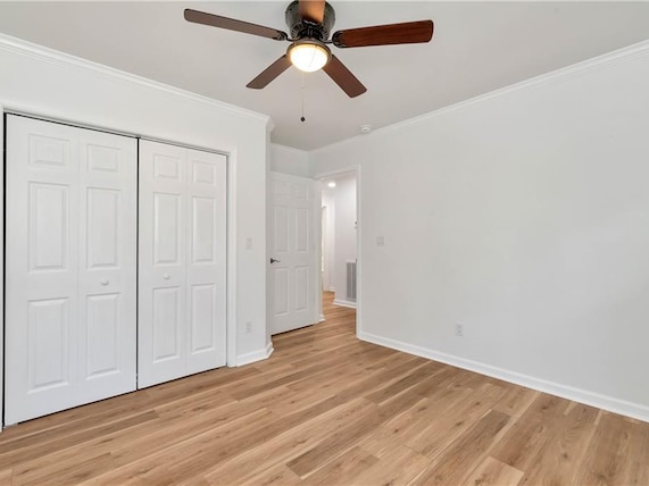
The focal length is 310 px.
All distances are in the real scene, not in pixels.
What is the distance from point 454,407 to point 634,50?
2833 millimetres

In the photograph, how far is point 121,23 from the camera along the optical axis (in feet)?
6.11

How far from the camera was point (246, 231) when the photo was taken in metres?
3.19

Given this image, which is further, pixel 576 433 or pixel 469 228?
pixel 469 228

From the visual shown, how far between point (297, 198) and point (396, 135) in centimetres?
156

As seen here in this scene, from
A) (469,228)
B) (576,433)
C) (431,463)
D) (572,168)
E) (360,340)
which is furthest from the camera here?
(360,340)

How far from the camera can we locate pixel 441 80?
265 cm

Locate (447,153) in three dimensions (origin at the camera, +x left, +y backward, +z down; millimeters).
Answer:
(-1237, -3256, -908)

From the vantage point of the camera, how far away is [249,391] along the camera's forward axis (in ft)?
8.46

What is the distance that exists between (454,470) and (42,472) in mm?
2221

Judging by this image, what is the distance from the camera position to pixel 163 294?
8.80 feet

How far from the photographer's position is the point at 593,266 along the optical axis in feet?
8.10

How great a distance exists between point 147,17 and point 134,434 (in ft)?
8.54

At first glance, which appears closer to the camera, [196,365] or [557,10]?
[557,10]

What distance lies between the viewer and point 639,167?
7.58ft

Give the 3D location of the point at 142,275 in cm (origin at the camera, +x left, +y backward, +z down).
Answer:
(154, -257, 27)

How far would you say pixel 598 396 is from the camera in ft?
8.04

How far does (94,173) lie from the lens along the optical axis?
2332 mm

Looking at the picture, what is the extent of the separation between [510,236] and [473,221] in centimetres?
35

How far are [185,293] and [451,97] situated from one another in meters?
3.06

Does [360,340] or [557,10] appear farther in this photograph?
[360,340]

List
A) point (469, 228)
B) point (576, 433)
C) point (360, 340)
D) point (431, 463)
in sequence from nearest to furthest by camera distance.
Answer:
point (431, 463) < point (576, 433) < point (469, 228) < point (360, 340)

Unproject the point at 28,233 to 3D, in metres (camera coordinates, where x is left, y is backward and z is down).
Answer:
(2.06, -2.08, -0.07)
